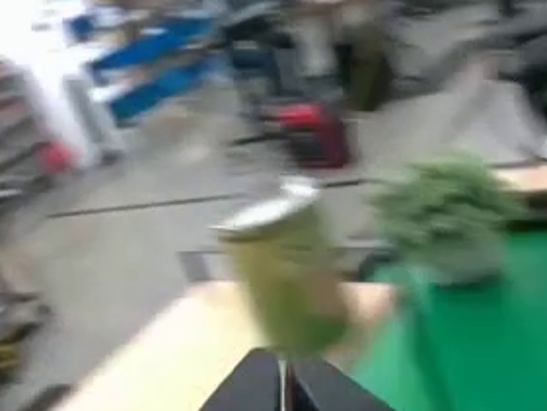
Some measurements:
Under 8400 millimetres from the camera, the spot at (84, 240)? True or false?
true
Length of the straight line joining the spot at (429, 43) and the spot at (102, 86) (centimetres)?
296.9
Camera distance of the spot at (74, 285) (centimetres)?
386.3
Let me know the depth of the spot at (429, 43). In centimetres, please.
548.0
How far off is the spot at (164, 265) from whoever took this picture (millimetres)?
3633
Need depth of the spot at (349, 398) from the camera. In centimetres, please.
8.3
